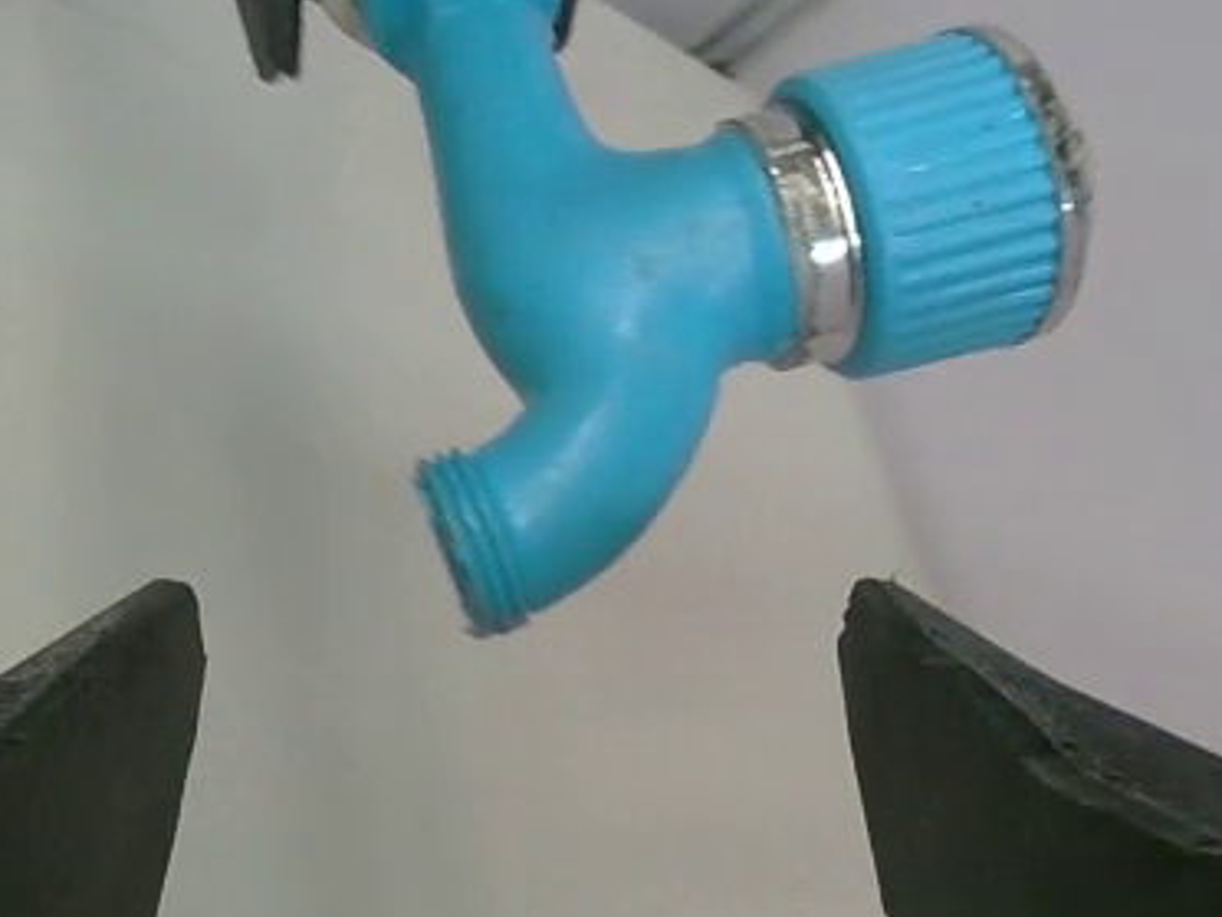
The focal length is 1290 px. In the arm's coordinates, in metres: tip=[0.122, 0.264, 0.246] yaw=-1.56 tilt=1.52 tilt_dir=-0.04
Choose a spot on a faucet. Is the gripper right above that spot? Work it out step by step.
Faucet: pixel (888, 218)
Spot straight below the gripper: (519, 607)
Offset right in the picture ≈ 0.007 m
Offset up in the picture ≈ 0.028 m
Picture right, in the arm's axes = (cos(yaw), sin(yaw)) = (cos(-1.56), sin(-1.56)) = (0.011, -1.000)
Picture up, in the arm's axes = (-sin(yaw), cos(yaw)) = (1.000, 0.011)
Move = offset right × picture right + offset up × picture up = 0.007 × (0.011, -1.000) + 0.028 × (1.000, 0.011) = (0.028, -0.007) m
Goal = tip + move = (0.122, 0.264) + (0.028, -0.007) = (0.150, 0.257) m
Length of the move = √(0.028² + (-0.007)²) = 0.029 m
Lined up (within 0.02 m)? 0.029 ≥ 0.02, so no
